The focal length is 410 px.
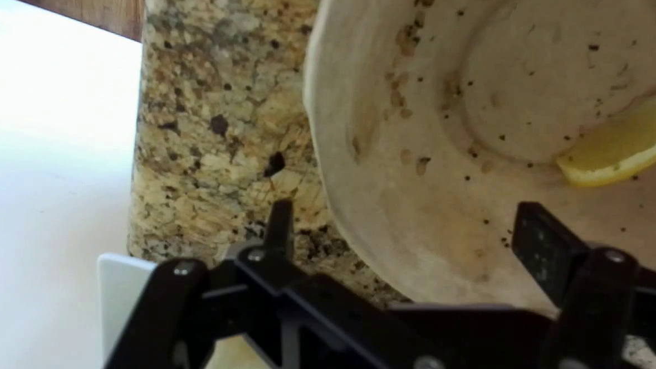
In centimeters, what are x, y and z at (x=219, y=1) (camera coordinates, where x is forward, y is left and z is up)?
(18.4, 4.9, 8.2)

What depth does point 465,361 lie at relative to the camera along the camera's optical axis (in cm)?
8.0

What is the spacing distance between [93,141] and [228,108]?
674 mm

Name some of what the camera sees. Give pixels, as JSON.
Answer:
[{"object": "lemon wedge", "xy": [624, 143]}]

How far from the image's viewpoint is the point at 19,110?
0.770 m

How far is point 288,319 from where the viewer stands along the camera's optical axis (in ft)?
0.310

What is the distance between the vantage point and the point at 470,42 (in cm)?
17.9

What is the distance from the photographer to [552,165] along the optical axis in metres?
0.204

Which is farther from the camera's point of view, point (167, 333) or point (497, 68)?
point (497, 68)

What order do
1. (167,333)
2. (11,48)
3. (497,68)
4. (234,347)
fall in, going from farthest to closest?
(11,48), (234,347), (497,68), (167,333)

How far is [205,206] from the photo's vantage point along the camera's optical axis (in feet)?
0.802

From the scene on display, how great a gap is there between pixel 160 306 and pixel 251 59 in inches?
5.28

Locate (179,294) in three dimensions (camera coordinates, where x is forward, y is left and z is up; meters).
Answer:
(0.097, 0.035, -0.026)

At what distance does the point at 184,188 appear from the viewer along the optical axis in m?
0.240

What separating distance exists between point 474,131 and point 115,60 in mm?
1097

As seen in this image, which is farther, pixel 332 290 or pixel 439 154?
pixel 439 154

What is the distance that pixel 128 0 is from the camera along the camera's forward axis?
3.627ft

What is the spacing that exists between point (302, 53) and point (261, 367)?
16.4 centimetres
